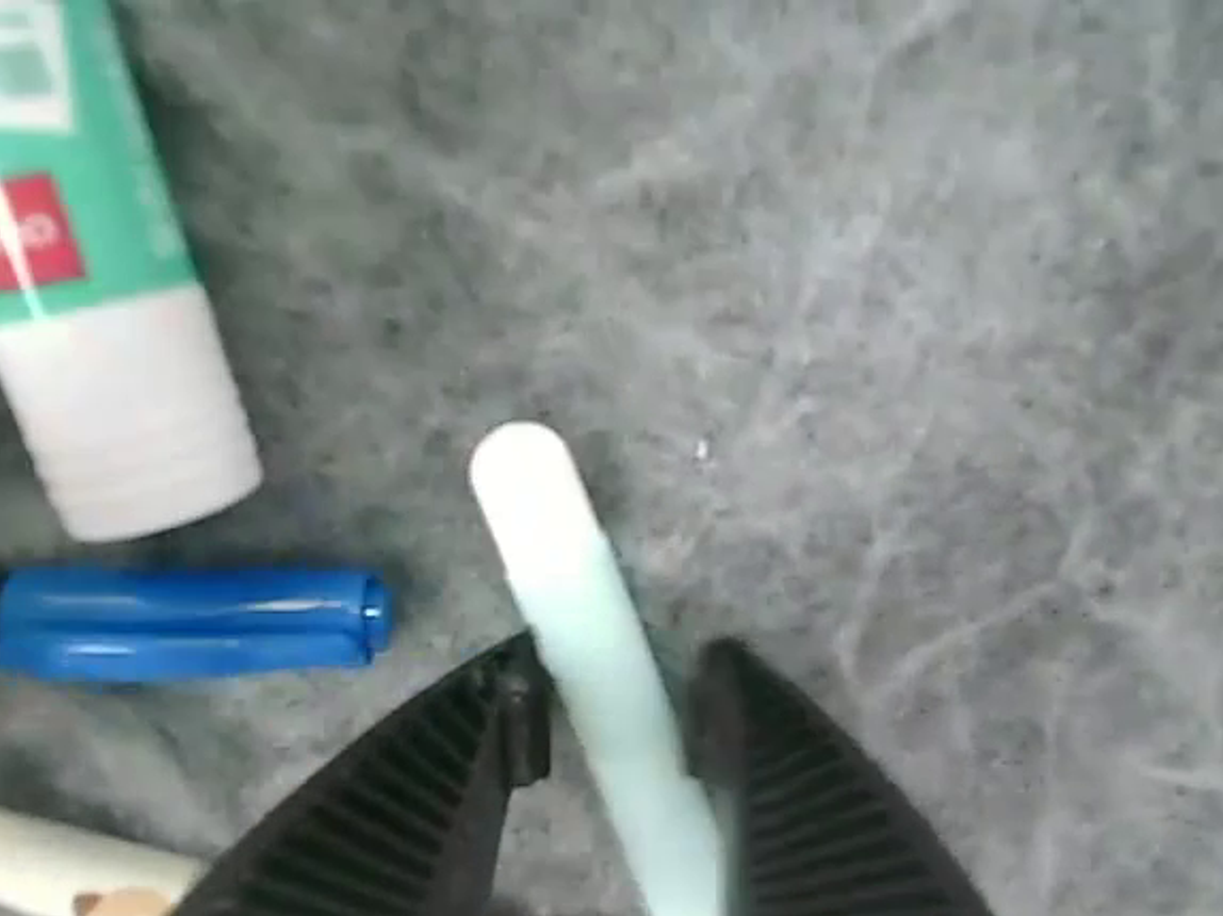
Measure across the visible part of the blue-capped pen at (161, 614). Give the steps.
Real span ~ 1.2 cm
Endpoints: (161, 683), (162, 572)
Span in pixels = sqrt((162 - 161)**2 + (683 - 572)**2) = 111 px
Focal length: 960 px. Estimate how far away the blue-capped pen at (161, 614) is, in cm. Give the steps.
Depth = focal length * real span / span in pixels = 960 * 1.2 / 111 = 10.4 cm
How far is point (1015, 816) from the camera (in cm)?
12.7
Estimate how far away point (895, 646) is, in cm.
12.0
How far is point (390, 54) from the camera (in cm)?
9.8
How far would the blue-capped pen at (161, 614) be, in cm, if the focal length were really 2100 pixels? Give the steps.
Depth = focal length * real span / span in pixels = 2100 * 1.2 / 111 = 22.7 cm
